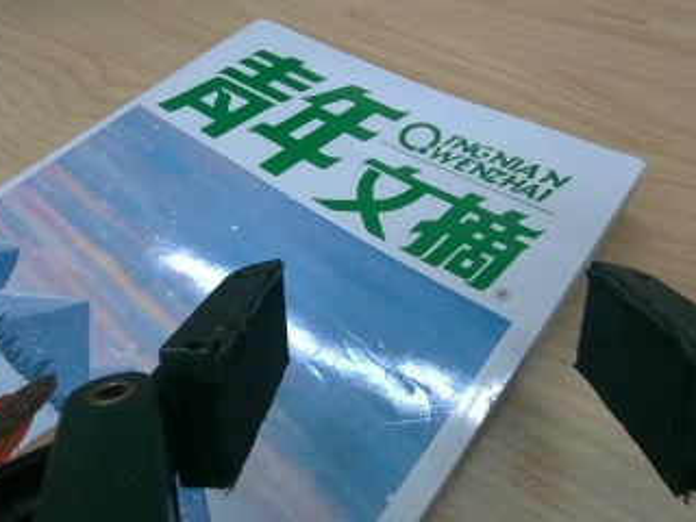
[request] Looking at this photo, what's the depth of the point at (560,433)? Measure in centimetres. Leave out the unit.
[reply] 12.5
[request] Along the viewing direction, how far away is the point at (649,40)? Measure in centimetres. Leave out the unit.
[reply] 21.1
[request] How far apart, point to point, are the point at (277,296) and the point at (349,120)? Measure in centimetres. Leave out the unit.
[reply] 10.6
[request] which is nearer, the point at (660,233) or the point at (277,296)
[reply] point at (277,296)
